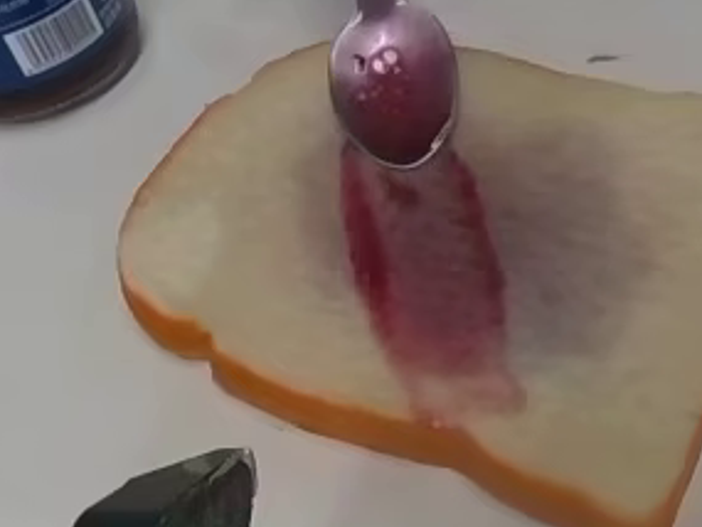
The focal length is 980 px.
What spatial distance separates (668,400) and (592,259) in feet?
0.115

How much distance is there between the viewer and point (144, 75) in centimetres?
27.6

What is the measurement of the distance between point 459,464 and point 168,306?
68 millimetres

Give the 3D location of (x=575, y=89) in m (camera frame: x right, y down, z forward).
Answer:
(0.050, -0.038, 0.220)

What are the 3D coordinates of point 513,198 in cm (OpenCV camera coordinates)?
(3.3, -1.3, 20.1)

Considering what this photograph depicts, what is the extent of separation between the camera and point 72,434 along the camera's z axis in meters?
0.198

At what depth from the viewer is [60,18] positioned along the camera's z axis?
0.833 feet

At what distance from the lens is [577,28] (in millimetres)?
252

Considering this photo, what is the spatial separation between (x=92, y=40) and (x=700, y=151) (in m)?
0.154

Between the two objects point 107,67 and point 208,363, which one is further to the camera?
point 107,67

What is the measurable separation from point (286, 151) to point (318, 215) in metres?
0.022

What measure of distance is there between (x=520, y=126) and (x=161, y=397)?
95mm

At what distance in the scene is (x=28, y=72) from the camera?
0.258 metres

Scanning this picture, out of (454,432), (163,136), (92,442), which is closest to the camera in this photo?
(454,432)

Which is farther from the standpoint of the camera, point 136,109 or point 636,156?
point 136,109

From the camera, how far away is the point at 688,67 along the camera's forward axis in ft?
0.768

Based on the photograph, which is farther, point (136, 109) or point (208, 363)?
point (136, 109)

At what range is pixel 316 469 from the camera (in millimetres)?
181

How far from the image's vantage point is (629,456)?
15.6 centimetres

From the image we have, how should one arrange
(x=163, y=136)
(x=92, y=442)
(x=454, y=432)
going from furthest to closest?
1. (x=163, y=136)
2. (x=92, y=442)
3. (x=454, y=432)

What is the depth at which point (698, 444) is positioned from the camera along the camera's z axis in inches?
6.18

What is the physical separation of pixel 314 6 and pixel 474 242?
4.50 inches

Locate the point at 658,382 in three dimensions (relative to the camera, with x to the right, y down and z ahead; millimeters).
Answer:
(53, 21, 164)
